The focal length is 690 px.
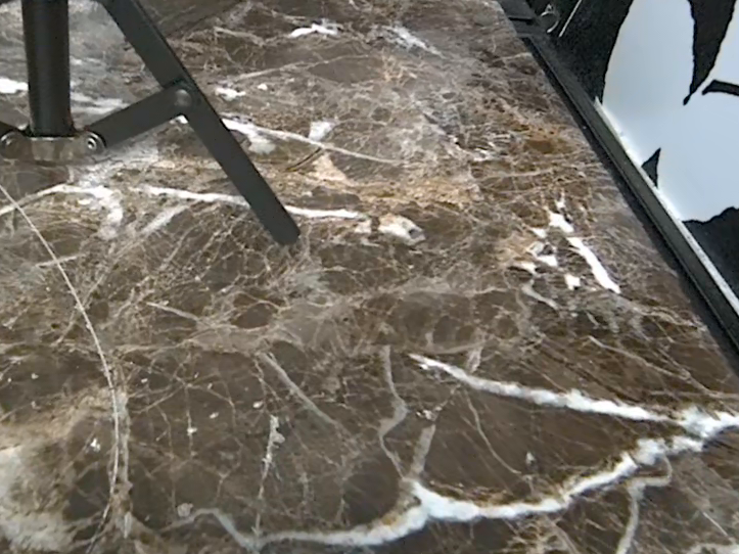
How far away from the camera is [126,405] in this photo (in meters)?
0.189

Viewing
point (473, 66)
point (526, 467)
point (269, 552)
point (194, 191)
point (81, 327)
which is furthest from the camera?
point (473, 66)

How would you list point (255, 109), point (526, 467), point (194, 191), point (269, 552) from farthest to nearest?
point (255, 109) > point (194, 191) > point (526, 467) > point (269, 552)

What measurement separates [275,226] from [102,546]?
119mm

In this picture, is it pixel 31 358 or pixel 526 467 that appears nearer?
pixel 31 358

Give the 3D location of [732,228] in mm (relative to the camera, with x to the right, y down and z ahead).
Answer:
(161, -21, 388)

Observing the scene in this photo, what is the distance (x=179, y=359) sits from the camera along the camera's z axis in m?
0.204

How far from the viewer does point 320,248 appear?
0.832 ft

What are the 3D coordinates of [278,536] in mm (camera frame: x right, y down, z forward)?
(-25, 64, 183)

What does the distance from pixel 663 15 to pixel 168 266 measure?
0.319 meters

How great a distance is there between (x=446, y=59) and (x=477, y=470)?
8.16 inches

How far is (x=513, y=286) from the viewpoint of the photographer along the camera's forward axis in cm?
27.2

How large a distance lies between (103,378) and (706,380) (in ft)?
0.662

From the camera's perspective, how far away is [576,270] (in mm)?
288

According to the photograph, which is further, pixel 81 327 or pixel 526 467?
pixel 526 467

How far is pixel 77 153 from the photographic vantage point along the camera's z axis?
223mm

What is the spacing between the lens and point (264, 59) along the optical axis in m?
0.317

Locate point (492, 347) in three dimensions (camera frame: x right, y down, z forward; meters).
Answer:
(0.037, 0.022, 0.250)

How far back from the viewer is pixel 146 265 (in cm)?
22.2

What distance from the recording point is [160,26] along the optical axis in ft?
1.020

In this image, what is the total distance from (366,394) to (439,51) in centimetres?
19.9

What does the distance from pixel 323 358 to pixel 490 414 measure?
0.053 m

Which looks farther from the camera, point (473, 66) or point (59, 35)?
point (473, 66)
